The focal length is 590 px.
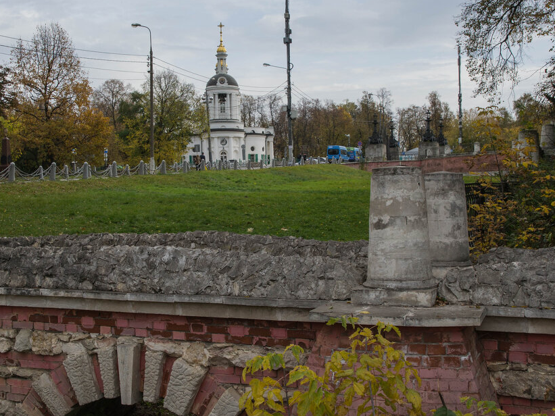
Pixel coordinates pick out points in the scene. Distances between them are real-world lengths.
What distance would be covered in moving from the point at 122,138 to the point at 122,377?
50.9m

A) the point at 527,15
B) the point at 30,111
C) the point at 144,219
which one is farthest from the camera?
the point at 30,111

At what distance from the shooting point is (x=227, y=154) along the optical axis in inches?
2656

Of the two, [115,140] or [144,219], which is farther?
[115,140]

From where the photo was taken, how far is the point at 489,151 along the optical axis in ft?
33.2

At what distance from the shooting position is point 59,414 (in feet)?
17.6

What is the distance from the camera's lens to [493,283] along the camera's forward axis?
179 inches

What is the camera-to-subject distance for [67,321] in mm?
5403

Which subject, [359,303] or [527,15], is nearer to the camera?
[359,303]

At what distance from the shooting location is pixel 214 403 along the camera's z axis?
16.3 feet

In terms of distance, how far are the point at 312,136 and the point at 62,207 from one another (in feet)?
189

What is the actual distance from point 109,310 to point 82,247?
1.75 m

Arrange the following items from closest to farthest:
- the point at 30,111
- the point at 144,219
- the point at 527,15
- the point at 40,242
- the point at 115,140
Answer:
the point at 40,242, the point at 527,15, the point at 144,219, the point at 30,111, the point at 115,140

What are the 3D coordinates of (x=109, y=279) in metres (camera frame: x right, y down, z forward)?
(-1.50, 0.64, 5.18)

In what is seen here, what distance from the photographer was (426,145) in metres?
35.3

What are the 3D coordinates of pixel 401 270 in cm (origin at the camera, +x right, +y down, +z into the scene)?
(96, 48, 464)

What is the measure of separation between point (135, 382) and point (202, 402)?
65 centimetres

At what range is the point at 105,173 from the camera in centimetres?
2956

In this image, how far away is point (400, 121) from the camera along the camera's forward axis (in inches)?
2984

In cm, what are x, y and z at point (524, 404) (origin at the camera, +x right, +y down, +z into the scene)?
(182, 145, 453)

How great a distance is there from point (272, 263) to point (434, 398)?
1.63 meters

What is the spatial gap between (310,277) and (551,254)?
121 inches

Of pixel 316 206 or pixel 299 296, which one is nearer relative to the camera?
pixel 299 296
